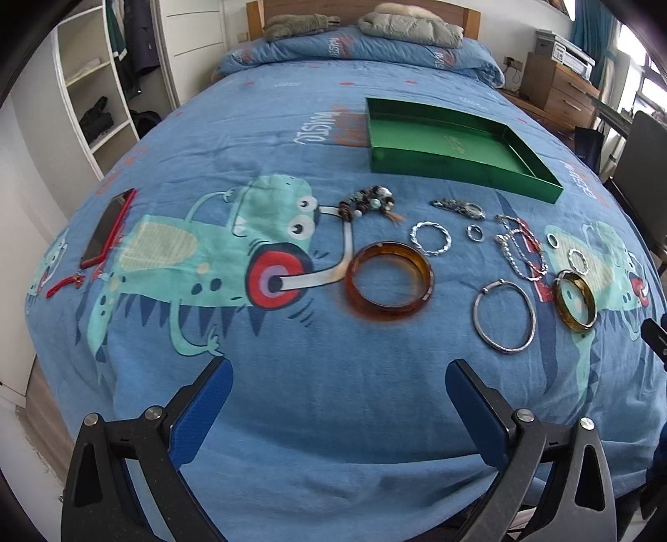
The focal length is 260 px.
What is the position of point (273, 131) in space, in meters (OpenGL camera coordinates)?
(-0.111, 0.258, -0.368)

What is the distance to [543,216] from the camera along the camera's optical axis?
257mm

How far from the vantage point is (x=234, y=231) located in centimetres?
25.1

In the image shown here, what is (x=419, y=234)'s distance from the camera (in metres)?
0.24

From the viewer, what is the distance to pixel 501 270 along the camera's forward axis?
216 millimetres

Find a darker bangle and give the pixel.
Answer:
(576, 300)

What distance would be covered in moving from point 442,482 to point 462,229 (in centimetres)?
23.7

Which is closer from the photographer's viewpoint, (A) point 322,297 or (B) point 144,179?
(A) point 322,297

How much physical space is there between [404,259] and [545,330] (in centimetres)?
15.9

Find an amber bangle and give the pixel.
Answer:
(391, 282)

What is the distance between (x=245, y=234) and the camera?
0.25m

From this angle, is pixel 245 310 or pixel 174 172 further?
pixel 174 172

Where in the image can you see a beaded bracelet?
[367, 203]

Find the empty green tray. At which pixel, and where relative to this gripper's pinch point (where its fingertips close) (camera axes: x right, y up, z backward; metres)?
(459, 146), offset (0.192, 0.256, -0.207)

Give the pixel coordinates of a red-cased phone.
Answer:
(109, 227)

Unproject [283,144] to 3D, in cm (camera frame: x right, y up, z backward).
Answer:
(-8.3, 20.6, -33.4)

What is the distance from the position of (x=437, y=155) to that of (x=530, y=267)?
6.42 inches

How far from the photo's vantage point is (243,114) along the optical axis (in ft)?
1.47

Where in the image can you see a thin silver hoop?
(505, 317)

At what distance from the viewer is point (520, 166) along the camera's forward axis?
328 millimetres

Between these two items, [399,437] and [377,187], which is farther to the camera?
[377,187]

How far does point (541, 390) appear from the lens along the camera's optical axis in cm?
16.1

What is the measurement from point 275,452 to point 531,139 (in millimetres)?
772
